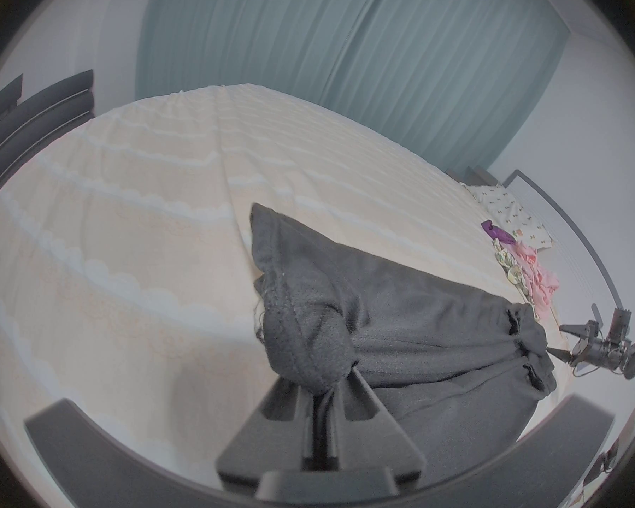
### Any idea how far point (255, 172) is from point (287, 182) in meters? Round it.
0.04 m

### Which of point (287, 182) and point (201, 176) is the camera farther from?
point (287, 182)

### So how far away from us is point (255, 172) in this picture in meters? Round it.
0.19 m

